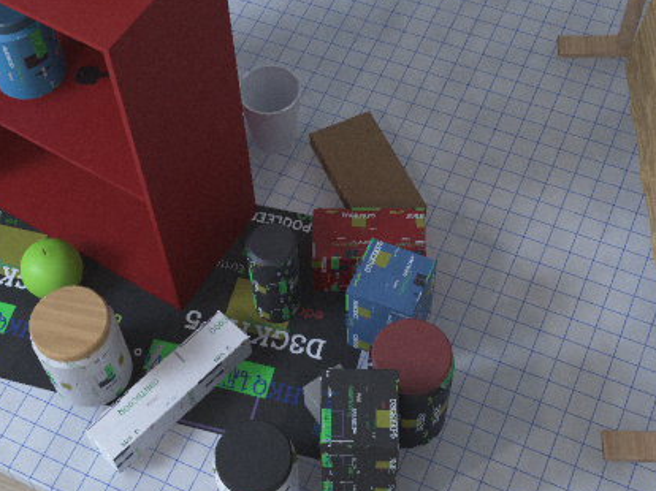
What's the camera depth reading for the spot at pixel x=187, y=179 in centimetres? A rough figure will do. Format: JSON
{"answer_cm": 111}

Is the jar @ x=80, y=346 at less than 44 cm from the camera? Format: JSON
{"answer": false}

State how much farther from the camera the spot at pixel x=653, y=78 is than the spot at pixel x=270, y=453. I need it in centimetres. A rough figure will do. Format: JSON
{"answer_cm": 16}

Need depth of the box @ x=387, y=292 from the camera. I need it in centimetres. A rough figure will do. Format: JSON
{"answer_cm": 112}

How much distance separates the camera from the spot at pixel x=381, y=233 in centimetres? A rough figure will do. Format: JSON
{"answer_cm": 121}

Compute the depth of the spot at pixel x=72, y=228 in camera coordinates. I need it in centimetres. A rough figure will do. Format: JSON
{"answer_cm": 130}

Where along the depth axis is the spot at pixel x=298, y=84, counting from the camera in centimetres? A rough figure will do. Format: JSON
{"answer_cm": 130}

Estimate depth: the spot at pixel x=303, y=338. I need it in centimetres. A rough figure will do. Format: JSON
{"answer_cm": 123}

